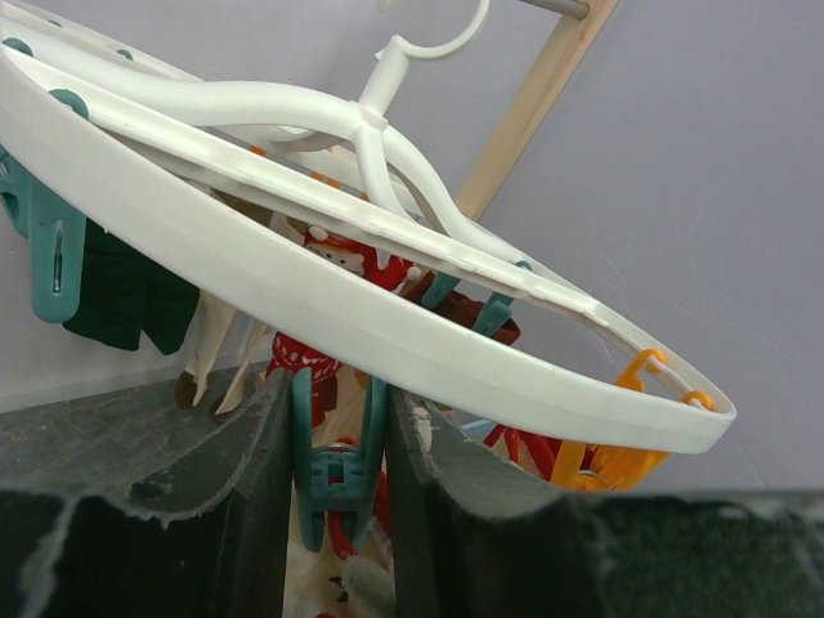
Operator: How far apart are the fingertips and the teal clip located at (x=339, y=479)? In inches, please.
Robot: about 1.1 in
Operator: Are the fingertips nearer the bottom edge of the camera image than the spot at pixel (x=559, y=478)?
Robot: no
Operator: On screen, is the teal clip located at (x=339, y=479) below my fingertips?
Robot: yes
